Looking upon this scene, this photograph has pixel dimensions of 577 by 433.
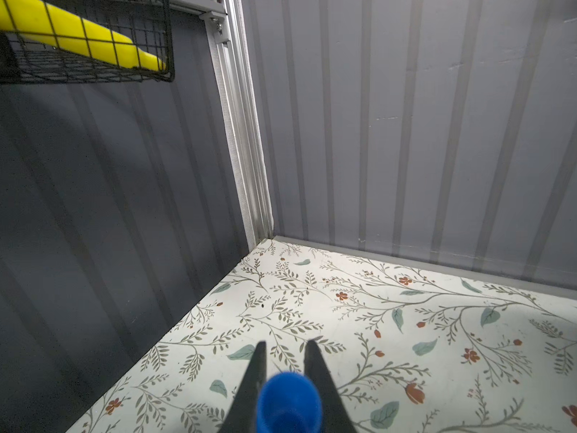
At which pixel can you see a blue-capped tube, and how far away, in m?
(289, 403), 0.066 m

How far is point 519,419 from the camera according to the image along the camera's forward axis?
0.195 meters

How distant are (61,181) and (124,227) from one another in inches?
3.02

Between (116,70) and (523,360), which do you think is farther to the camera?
(523,360)

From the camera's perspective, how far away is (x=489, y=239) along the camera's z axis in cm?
34.6

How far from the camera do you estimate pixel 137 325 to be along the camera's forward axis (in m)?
0.321

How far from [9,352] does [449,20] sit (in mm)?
544

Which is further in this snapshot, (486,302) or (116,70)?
(486,302)

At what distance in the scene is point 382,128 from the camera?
1.153 ft

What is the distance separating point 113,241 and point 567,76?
521 millimetres

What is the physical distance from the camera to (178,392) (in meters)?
0.243

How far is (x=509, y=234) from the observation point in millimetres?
332

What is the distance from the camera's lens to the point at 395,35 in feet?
0.990

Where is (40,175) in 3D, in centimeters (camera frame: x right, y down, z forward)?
(-23.1, -3.6, 22.3)

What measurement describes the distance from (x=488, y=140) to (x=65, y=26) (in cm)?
39.7

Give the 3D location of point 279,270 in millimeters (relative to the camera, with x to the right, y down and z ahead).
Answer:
(-15, 81, 393)

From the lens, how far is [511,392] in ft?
0.695

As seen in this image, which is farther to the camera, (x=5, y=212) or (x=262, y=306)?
(x=262, y=306)
